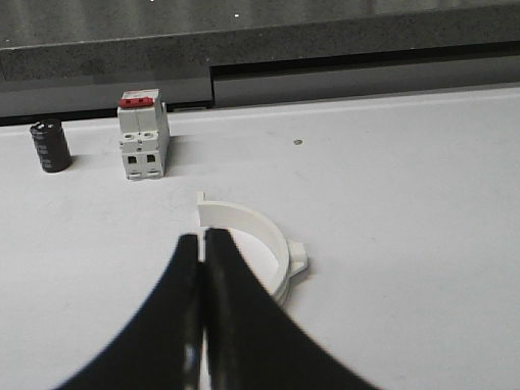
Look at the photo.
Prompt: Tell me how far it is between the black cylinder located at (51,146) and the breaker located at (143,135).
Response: 9.7 cm

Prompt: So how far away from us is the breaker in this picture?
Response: 45.9 cm

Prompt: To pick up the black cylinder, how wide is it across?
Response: 3.0 cm

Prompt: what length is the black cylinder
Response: 5.2 cm

